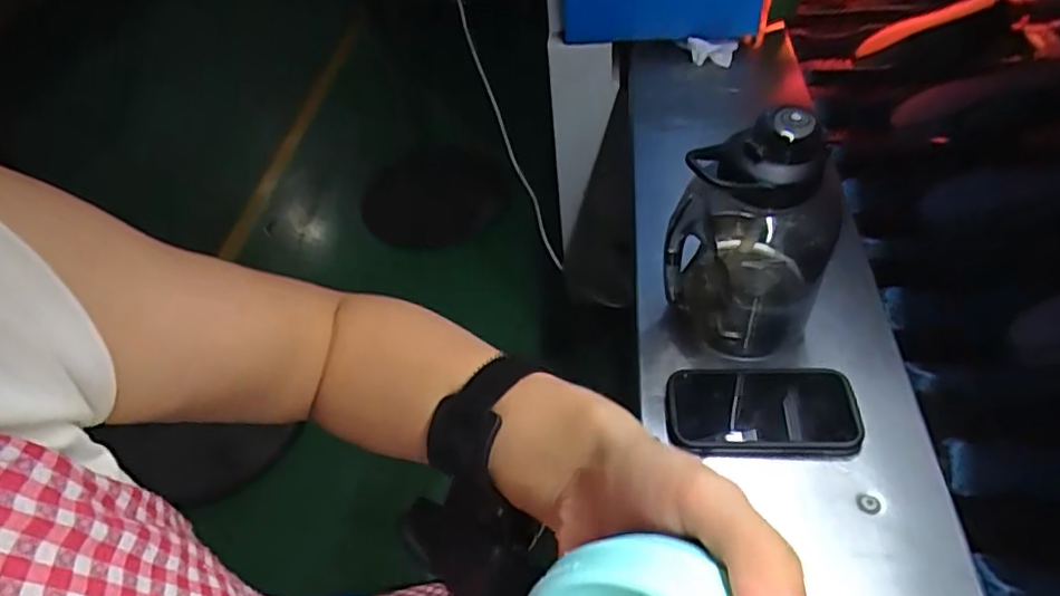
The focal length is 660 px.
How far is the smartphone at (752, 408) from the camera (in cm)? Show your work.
Edges: (666, 413), (860, 413)
Real span across the line of sight: about 16.7 cm
Span in pixels = 860 - 666 = 194 px
Distance = focal length * real span / span in pixels = 660 * 16.7 / 194 = 56.8 cm
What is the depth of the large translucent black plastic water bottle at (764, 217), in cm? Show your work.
Edges: (786, 105), (721, 354)
Real span across the line of sight: about 21.8 cm
Span in pixels = sqrt((786 - 721)^2 + (354 - 105)^2) = 257 px
Distance = focal length * real span / span in pixels = 660 * 21.8 / 257 = 56.0 cm
